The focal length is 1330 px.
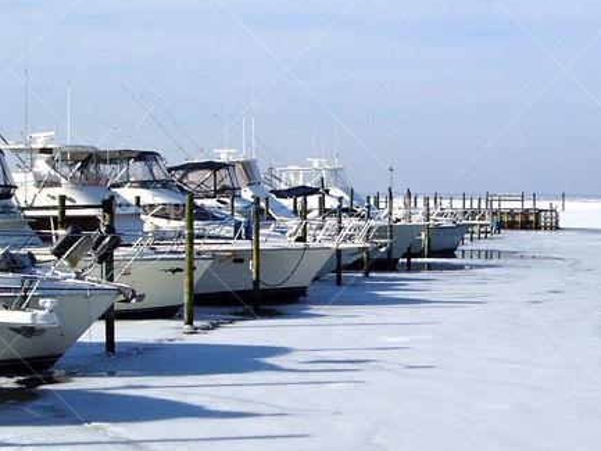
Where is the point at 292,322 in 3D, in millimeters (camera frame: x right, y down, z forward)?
(-136, 1605, 22032)

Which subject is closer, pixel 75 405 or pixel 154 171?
pixel 75 405

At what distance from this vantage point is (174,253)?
2255 centimetres

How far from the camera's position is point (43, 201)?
27.4 m

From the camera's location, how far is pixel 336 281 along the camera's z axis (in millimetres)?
32839

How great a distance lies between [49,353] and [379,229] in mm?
24900

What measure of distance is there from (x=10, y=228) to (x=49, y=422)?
10387 millimetres

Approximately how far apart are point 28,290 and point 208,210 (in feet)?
58.3

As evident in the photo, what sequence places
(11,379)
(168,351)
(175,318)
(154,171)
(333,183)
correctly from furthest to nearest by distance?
(333,183) → (154,171) → (175,318) → (168,351) → (11,379)

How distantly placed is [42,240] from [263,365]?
334 inches

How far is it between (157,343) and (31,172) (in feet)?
41.6

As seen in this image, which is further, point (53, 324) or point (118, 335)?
point (118, 335)

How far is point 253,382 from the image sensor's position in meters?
14.4

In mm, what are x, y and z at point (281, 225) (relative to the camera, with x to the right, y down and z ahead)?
(-472, 6, 33101)

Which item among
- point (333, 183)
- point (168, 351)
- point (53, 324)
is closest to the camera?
point (53, 324)

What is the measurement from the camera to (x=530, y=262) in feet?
139

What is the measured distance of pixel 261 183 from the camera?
41720 mm

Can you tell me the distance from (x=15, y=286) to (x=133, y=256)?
21.2 ft

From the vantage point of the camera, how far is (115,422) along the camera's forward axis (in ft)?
38.4

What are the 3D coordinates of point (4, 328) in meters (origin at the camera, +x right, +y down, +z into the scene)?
(-2.90, 1.02, 13.35)

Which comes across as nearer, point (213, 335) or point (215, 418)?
point (215, 418)

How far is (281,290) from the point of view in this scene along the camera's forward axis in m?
26.1

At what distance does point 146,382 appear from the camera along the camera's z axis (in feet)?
47.2
